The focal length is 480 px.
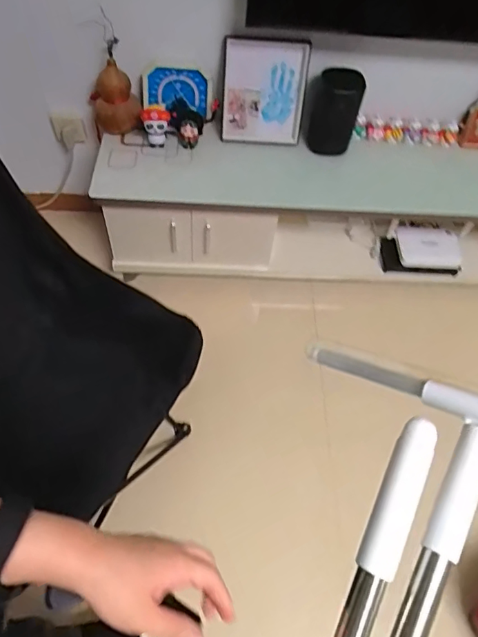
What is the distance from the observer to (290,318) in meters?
1.607

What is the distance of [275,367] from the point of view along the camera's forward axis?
157.0 centimetres

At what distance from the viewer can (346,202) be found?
1.466 meters

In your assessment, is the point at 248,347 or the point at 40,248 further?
the point at 248,347

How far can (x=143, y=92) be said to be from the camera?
4.282 ft

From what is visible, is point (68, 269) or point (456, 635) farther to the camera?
point (456, 635)

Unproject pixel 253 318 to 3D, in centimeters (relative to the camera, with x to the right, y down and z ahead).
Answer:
(4.8, -0.3, 159.2)

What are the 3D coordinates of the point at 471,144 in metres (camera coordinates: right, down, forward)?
(0.690, -0.517, 1.373)

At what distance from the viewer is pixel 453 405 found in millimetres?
407

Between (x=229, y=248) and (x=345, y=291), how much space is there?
50.1 centimetres

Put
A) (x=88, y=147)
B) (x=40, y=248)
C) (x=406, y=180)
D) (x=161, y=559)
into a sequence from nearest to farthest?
(x=161, y=559)
(x=40, y=248)
(x=406, y=180)
(x=88, y=147)

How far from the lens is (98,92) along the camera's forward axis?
130.0 centimetres

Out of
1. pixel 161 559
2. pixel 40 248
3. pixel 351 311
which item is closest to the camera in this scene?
pixel 161 559

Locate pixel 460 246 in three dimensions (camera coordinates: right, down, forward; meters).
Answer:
(0.717, -0.235, 1.533)

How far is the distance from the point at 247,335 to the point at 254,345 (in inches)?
1.48

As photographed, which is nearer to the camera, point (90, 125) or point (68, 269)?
point (68, 269)

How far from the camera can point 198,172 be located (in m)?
1.410

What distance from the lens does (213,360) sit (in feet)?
5.185

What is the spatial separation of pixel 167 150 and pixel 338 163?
0.508 m

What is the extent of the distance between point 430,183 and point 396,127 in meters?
0.207

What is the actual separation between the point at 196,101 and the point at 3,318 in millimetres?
794

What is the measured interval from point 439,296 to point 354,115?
2.440 feet

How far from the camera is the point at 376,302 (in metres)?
1.726
